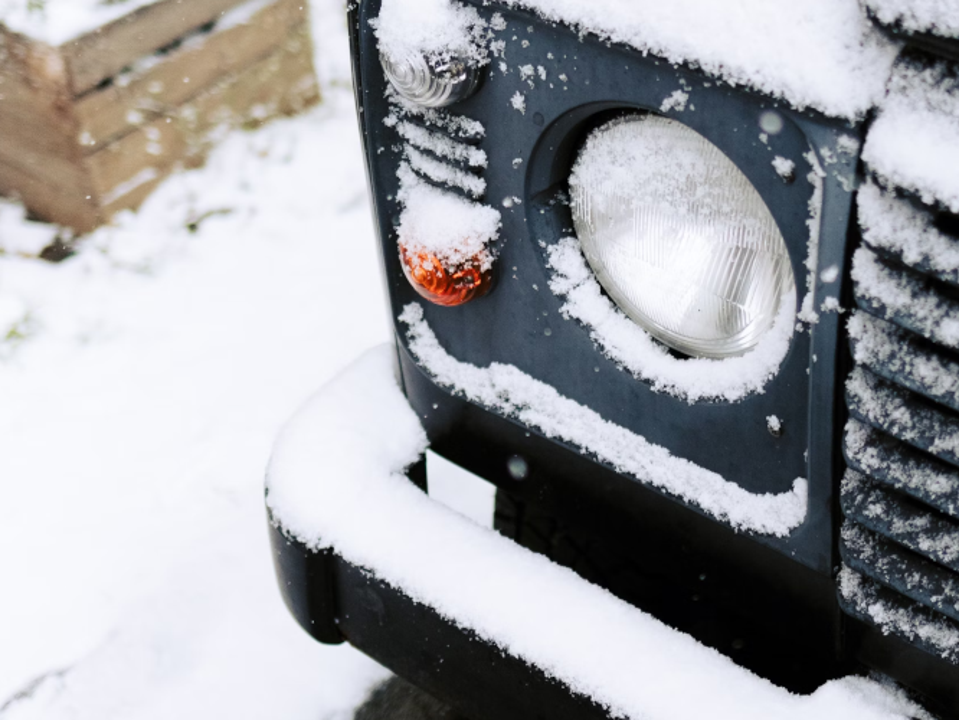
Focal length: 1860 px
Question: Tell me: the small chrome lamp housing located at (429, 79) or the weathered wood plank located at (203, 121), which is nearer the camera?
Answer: small chrome lamp housing

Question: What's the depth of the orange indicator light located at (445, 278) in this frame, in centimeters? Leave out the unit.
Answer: 132.6

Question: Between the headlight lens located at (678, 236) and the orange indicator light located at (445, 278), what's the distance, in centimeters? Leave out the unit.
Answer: 18.8

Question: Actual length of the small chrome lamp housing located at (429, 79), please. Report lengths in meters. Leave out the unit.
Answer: 0.064

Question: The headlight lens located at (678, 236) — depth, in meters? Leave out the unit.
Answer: 1.240

